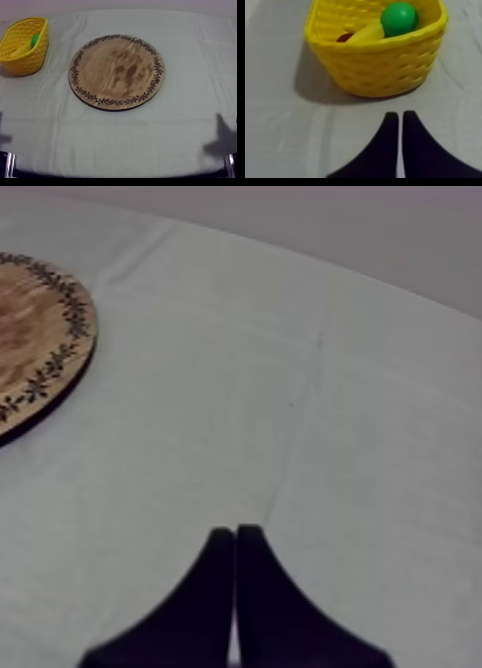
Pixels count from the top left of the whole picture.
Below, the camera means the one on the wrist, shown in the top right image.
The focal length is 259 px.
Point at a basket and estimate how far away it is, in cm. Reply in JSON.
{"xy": [376, 64], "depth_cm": 29.8}
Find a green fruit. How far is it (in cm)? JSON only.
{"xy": [399, 18], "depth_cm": 40.8}
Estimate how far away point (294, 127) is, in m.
0.322
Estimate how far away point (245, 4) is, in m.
0.544
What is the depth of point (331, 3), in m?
0.434
